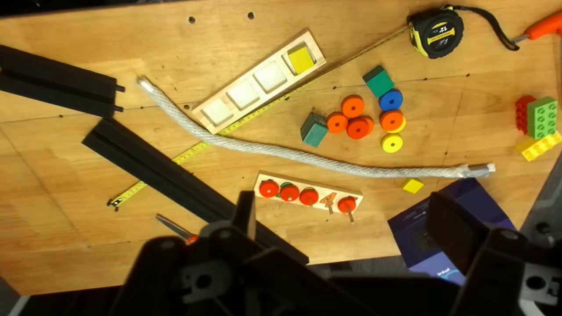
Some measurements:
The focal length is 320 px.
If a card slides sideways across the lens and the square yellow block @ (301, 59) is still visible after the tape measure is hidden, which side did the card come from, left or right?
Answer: right
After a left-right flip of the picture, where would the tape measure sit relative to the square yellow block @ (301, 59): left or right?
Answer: left
